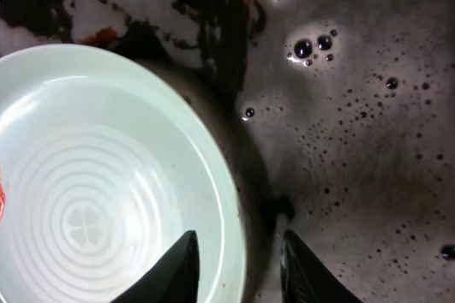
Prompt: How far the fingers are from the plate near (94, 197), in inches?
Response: The plate near (94, 197) is 3.6 inches away.

